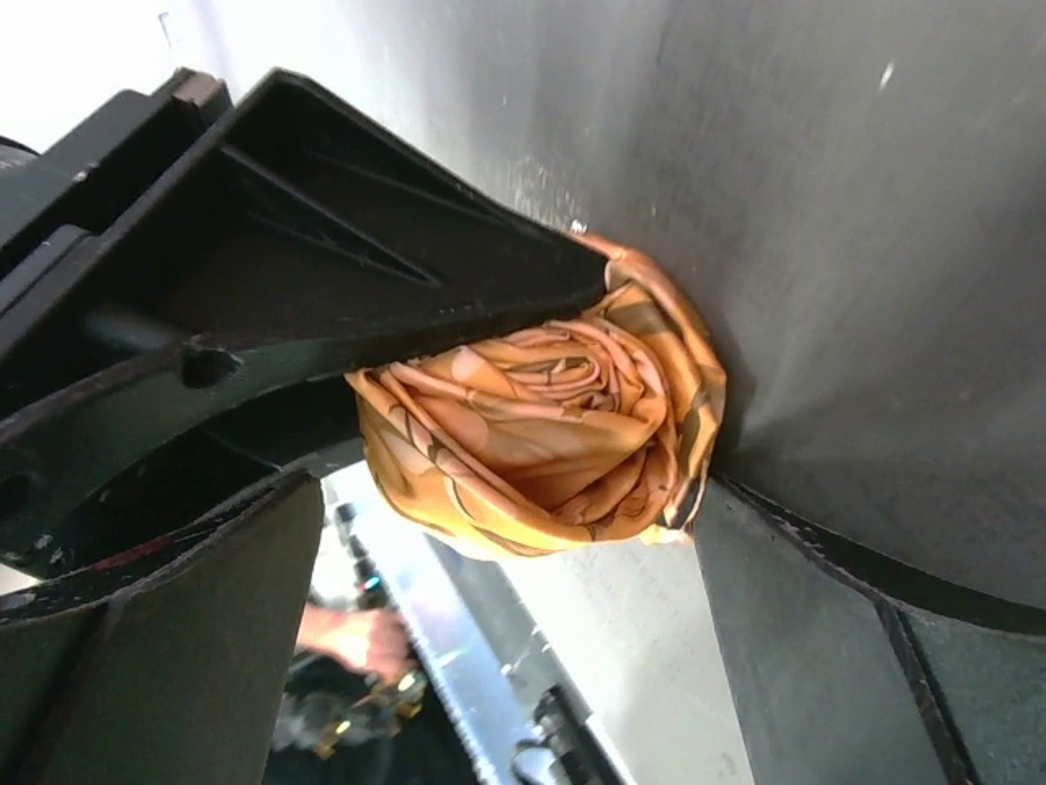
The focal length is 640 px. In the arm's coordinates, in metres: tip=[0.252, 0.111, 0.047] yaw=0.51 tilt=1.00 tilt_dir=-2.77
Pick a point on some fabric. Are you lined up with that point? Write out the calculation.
Fabric: at (553, 437)
Where the gripper would land if lowered vertically: (506, 484)
Error right in the picture ≈ 0.015 m
Error up in the picture ≈ 0.029 m
Picture right, in the arm's axes = (cos(yaw), sin(yaw)) = (cos(0.51), sin(0.51)) = (0.873, 0.488)
Picture up, in the arm's axes = (-sin(yaw), cos(yaw)) = (-0.488, 0.873)
Move = error right × picture right + error up × picture up = 0.015 × (0.873, 0.488) + 0.029 × (-0.488, 0.873) = (-0.001, 0.033) m
New position = tip + move = (0.252, 0.111) + (-0.001, 0.033) = (0.251, 0.144) m
Distance to move = √((-0.001)² + 0.033²) = 0.033 m
Lined up (within 0.02 m)? 0.033 ≥ 0.02, so no
